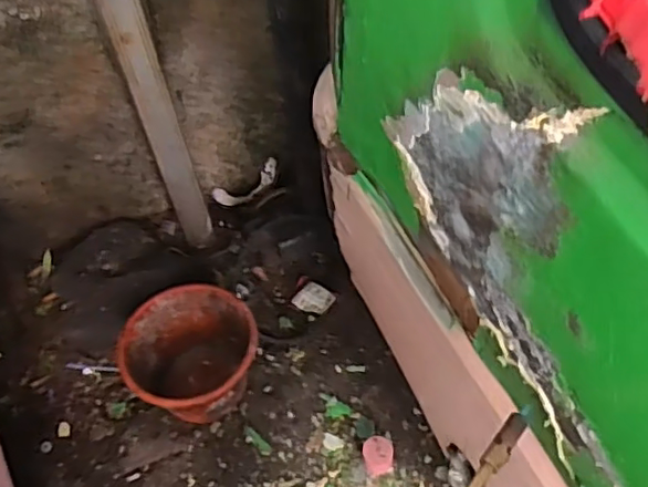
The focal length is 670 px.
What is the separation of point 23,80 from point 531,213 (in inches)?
42.29

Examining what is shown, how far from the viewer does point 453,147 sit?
51.2 centimetres

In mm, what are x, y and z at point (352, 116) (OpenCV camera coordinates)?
(30, -136, 716)

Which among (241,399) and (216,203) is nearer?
(241,399)

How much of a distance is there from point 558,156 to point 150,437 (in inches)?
47.49

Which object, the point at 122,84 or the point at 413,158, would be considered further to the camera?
the point at 122,84

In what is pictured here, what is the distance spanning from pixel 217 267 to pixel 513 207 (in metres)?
1.255

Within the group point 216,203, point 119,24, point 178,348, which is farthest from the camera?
point 216,203

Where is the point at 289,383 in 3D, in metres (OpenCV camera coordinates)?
(-0.077, 0.308, 1.466)

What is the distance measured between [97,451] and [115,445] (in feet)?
0.126

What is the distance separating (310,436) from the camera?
1406 mm

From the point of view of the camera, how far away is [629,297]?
1.275 ft

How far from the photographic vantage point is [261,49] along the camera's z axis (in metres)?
1.423

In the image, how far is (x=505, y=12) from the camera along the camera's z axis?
1.327 feet

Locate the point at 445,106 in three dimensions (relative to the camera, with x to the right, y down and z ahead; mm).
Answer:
(90, -102, 496)

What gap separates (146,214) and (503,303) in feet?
4.154

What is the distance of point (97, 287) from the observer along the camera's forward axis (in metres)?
1.425

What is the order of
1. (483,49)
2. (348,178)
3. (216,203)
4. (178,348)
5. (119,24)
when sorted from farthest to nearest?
1. (216,203)
2. (178,348)
3. (119,24)
4. (348,178)
5. (483,49)

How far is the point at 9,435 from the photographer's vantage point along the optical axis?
142.2cm

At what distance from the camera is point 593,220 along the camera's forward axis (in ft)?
1.279

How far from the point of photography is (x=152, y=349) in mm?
1437

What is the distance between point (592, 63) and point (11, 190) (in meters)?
1.305

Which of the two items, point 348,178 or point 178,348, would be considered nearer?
point 348,178
